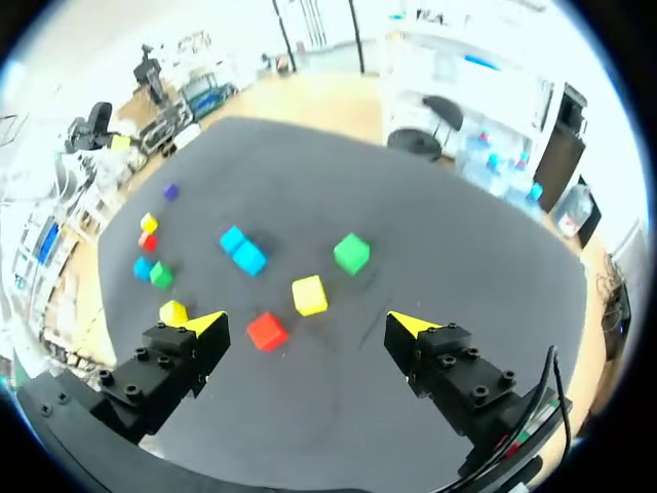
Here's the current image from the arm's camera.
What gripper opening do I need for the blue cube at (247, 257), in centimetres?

4 centimetres

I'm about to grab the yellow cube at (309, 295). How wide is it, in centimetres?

3 centimetres

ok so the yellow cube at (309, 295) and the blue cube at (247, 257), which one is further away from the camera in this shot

the blue cube

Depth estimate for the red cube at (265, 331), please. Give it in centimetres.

22 centimetres

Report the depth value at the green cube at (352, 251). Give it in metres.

0.25 metres

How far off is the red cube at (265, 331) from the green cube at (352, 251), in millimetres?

135 millimetres

